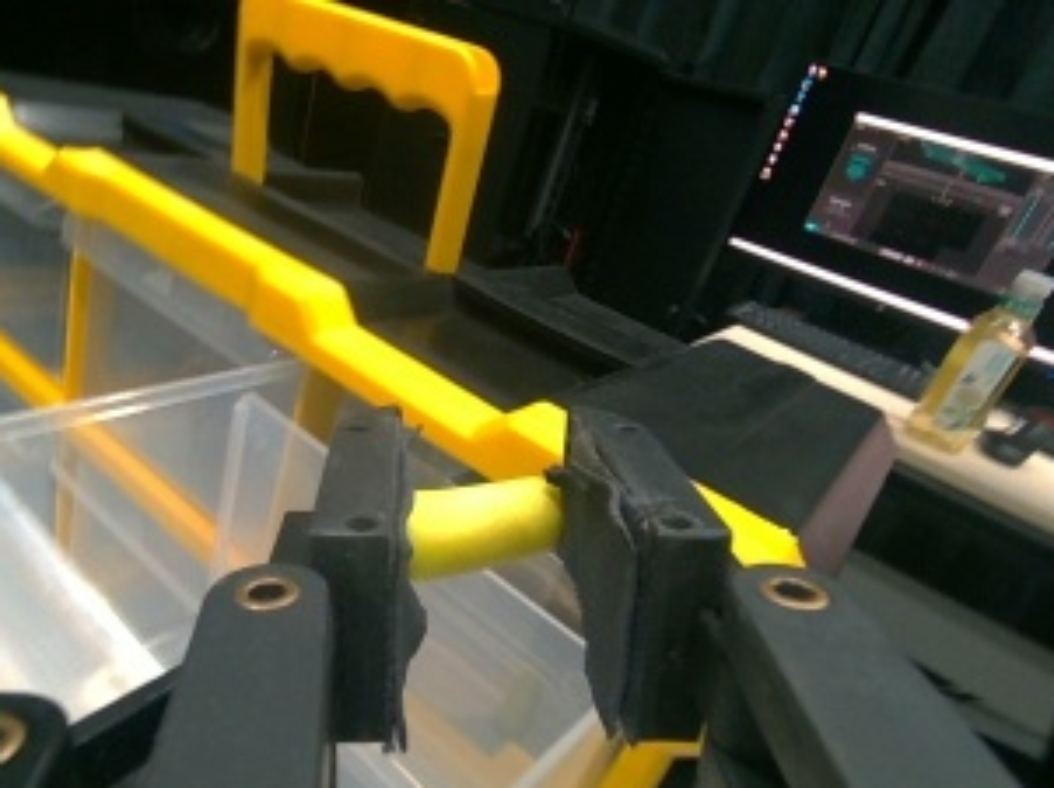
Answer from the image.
Tell me how far into the scene the monitor sits, measured from the camera.
Roughly 1280 millimeters
Tell me how far into the scene the bottle sits, measured from the camera.
Roughly 959 millimeters
